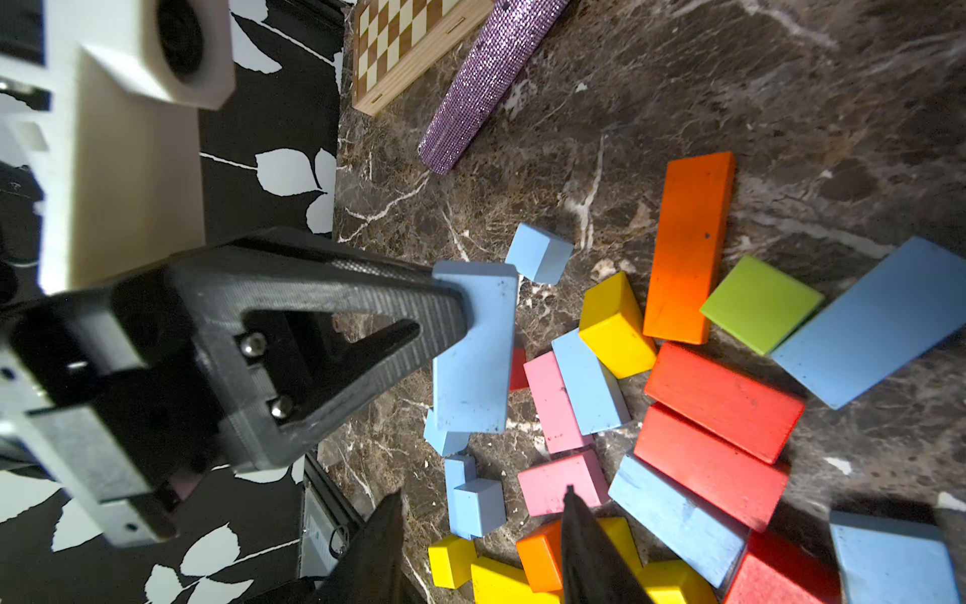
**Compute the distance from the fingertips to the purple glittery stick at (486,78).**
Around 0.277m.

